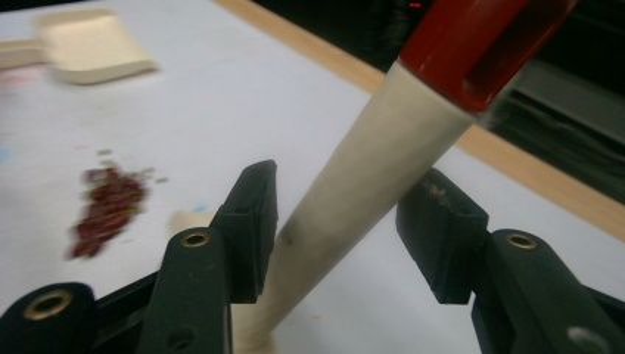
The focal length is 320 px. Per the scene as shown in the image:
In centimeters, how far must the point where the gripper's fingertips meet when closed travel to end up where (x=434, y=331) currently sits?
17.5

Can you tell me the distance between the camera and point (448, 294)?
3.05 inches

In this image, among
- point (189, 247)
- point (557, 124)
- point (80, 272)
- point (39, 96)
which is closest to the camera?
point (189, 247)

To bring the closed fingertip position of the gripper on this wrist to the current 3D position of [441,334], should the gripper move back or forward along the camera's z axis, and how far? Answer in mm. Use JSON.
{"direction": "forward", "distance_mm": 115}

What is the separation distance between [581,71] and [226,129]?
1.515 meters

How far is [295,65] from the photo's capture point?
0.458 meters

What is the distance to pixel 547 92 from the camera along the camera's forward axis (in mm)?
1371

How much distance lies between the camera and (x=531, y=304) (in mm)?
52

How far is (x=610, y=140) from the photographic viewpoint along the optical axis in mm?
1304

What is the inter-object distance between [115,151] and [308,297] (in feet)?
0.745

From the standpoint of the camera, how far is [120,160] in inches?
11.67

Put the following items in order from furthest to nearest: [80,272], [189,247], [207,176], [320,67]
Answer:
1. [320,67]
2. [207,176]
3. [80,272]
4. [189,247]

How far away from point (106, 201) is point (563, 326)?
0.298 meters

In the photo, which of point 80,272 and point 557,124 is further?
point 557,124

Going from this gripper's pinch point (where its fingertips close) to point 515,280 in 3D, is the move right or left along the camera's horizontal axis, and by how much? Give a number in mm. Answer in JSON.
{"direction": "right", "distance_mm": 28}

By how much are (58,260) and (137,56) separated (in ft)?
0.957

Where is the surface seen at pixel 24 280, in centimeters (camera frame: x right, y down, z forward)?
(-19.4, 7.0, 21.5)

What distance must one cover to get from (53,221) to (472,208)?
0.294 m

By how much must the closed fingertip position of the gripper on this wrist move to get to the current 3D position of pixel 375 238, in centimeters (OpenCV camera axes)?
(4.6, 4.6, 16.4)

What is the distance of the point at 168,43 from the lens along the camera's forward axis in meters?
0.455

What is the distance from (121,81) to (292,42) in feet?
0.901

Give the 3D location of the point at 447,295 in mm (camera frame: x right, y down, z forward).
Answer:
(33, 29, 78)

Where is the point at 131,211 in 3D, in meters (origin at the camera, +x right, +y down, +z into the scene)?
(-0.146, 0.028, 0.260)

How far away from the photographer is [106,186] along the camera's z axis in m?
0.273

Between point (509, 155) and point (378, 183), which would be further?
point (509, 155)

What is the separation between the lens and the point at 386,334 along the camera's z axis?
0.223 meters

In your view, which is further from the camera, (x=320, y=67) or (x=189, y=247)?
(x=320, y=67)
